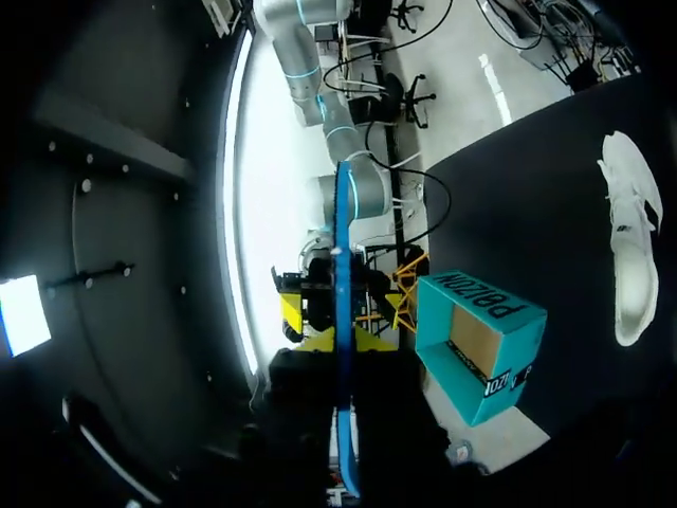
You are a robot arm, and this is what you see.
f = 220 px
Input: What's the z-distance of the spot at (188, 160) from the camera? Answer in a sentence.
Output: The spot at (188, 160) lies at roughly 100.3 in from the camera.
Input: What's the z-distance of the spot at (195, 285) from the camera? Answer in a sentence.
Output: The spot at (195, 285) lies at roughly 113.0 in from the camera.
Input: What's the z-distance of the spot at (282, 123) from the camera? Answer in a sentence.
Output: The spot at (282, 123) lies at roughly 113.8 in from the camera.
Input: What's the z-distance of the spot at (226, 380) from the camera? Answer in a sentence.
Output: The spot at (226, 380) lies at roughly 117.3 in from the camera.
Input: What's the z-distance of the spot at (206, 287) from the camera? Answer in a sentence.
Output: The spot at (206, 287) lies at roughly 114.2 in from the camera.
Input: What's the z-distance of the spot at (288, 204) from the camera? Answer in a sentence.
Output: The spot at (288, 204) lies at roughly 119.1 in from the camera.
